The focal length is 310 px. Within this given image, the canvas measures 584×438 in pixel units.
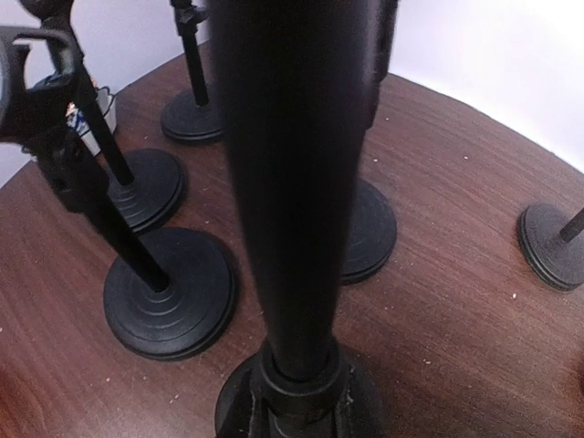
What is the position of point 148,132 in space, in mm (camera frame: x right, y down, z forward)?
(-185, -105, 347)

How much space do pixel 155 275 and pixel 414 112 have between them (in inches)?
14.47

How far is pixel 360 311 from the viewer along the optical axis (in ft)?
0.744

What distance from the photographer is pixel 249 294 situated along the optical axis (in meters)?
0.235

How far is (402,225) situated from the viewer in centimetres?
27.5

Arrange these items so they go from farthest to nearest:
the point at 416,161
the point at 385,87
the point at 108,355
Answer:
the point at 385,87
the point at 416,161
the point at 108,355

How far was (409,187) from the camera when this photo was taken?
30.3cm

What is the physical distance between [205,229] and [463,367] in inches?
9.67

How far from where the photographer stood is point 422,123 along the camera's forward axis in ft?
1.217

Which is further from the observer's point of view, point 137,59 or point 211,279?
point 137,59

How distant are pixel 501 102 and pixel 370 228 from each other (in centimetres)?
36.3

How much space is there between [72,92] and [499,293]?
0.327 meters

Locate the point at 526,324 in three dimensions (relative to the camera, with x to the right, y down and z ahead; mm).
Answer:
(208, 97, 214)

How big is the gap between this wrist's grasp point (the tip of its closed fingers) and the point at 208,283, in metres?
0.144

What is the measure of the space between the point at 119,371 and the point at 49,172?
0.549 feet

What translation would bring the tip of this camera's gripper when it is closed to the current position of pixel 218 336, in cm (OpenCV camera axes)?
(-5.8, 3.2, 11.7)

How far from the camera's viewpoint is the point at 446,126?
0.371 meters

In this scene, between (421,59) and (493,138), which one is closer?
(493,138)

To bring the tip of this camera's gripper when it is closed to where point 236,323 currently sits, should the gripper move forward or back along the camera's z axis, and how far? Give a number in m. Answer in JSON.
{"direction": "forward", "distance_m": 0.127}

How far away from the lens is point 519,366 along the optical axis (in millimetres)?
193

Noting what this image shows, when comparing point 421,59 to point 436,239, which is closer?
point 436,239

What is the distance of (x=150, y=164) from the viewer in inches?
11.43

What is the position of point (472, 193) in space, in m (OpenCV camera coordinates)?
(0.192, -0.025, 0.302)

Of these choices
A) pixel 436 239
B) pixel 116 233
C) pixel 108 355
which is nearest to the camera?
pixel 116 233

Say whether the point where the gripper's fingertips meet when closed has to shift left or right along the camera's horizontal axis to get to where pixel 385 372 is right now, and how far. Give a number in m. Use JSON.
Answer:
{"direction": "right", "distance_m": 0.063}

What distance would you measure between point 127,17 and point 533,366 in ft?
2.302

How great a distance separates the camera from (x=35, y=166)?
31.7cm
